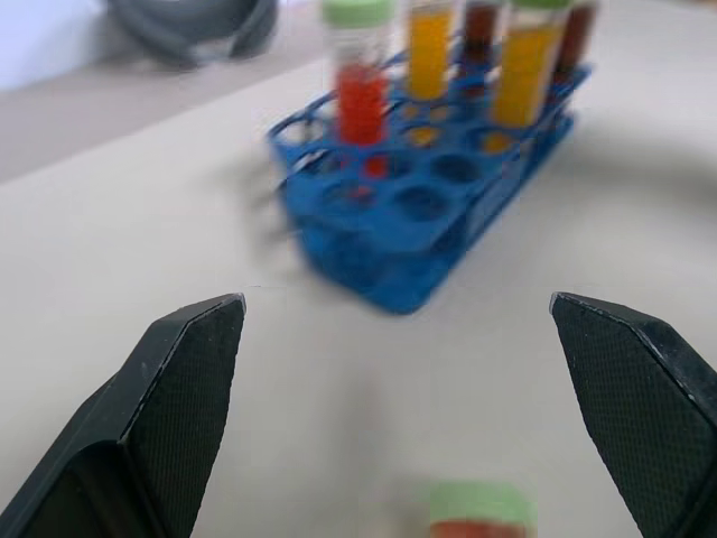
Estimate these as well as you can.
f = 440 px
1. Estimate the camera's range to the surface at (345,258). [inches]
9.2 in
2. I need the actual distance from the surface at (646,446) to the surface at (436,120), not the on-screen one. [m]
0.236 m
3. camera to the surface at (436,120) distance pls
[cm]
27.2 cm
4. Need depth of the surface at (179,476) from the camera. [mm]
67 mm
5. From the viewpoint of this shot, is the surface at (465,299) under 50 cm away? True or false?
true
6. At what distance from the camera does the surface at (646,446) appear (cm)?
6.9 cm
